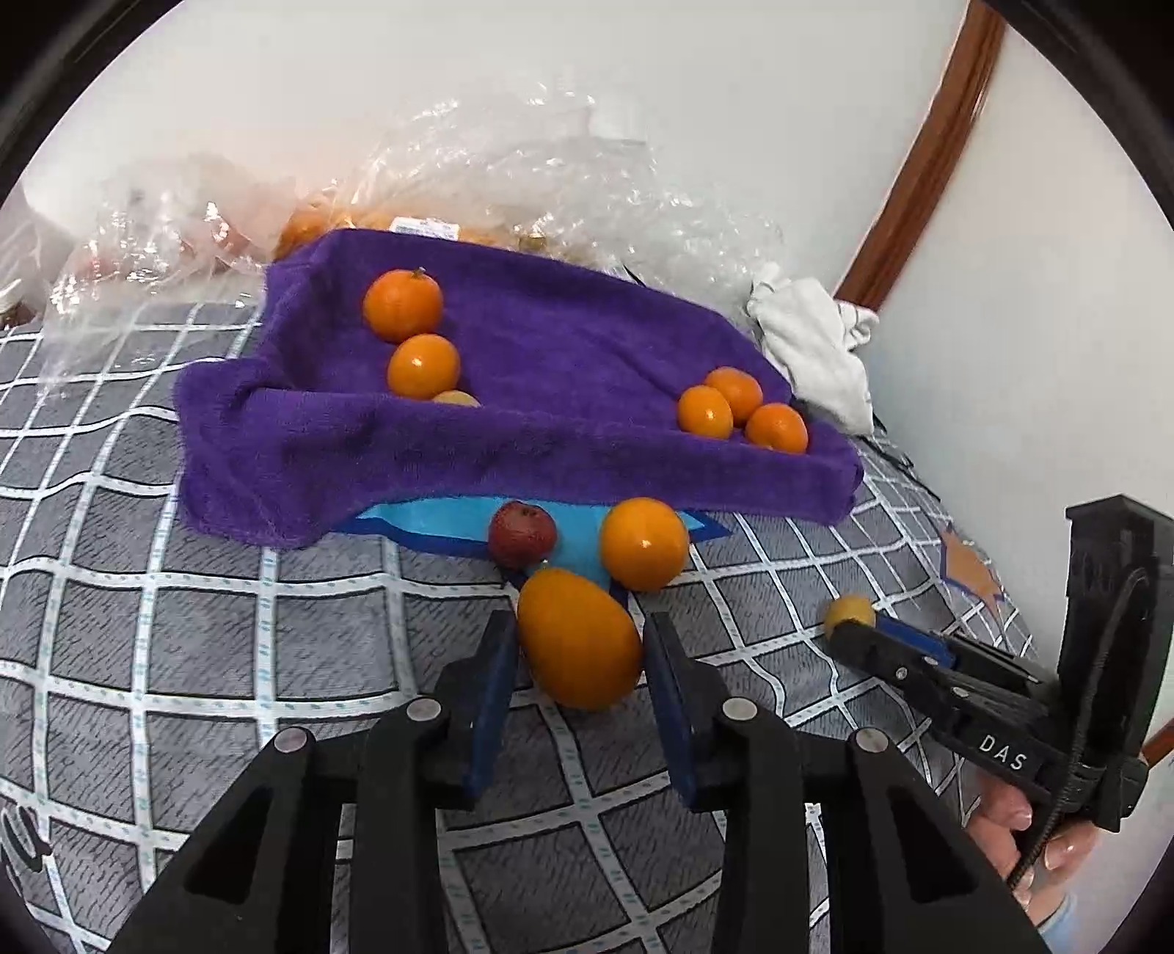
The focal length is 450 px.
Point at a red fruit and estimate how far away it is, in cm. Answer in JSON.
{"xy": [523, 534], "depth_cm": 14.7}
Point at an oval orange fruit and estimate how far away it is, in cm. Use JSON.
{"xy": [585, 654], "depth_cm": 10.9}
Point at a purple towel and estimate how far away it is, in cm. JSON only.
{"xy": [577, 362], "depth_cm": 26.8}
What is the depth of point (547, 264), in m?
0.30
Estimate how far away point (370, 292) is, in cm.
19.6
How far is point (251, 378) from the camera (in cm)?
11.1
